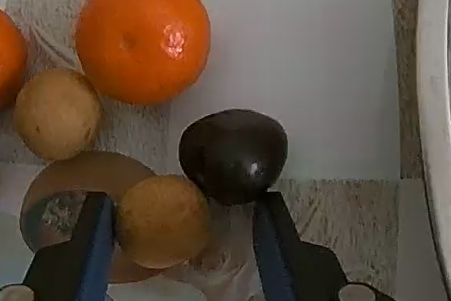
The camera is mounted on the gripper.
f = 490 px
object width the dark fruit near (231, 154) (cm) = 2.7
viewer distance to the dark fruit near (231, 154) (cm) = 11.4
